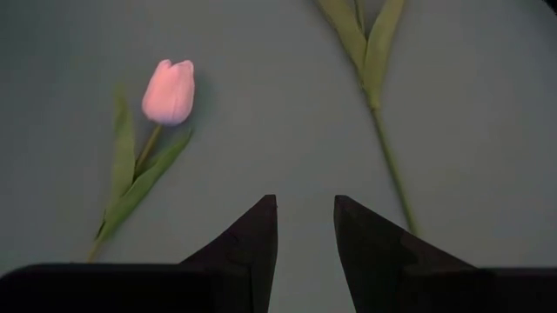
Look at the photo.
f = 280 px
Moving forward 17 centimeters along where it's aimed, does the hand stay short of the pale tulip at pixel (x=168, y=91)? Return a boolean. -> false
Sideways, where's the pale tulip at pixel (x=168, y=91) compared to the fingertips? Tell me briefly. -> Estimate: 8.7 centimeters left.
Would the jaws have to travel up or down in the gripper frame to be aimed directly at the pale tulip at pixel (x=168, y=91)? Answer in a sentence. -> Shift up.
